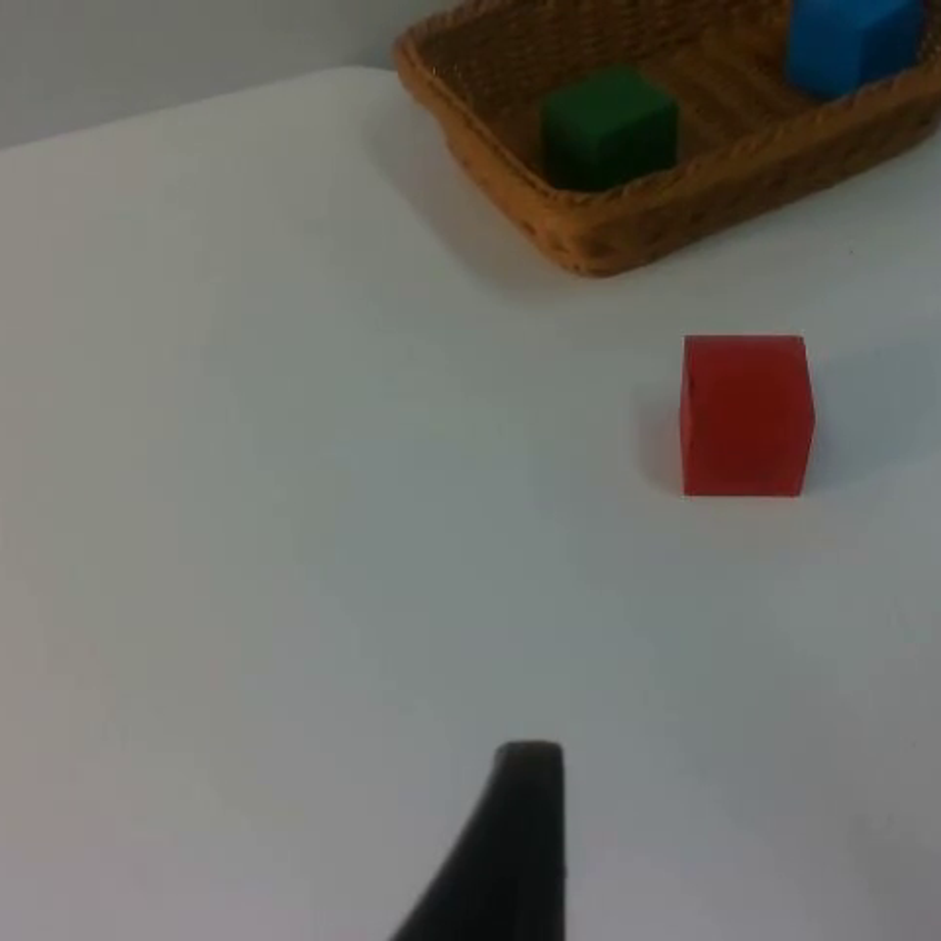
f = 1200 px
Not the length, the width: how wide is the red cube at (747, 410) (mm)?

Just about 52 mm.

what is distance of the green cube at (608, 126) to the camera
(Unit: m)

Close to 0.577 m.

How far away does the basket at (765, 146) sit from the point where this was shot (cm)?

The camera is 56.4 cm from the basket at (765, 146).

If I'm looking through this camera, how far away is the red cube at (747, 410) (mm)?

Somewhere near 474 mm.

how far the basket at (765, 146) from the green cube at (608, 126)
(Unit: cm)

Roughly 7.5 cm in a straight line.

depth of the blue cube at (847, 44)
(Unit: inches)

I'd estimate 25.0 in.

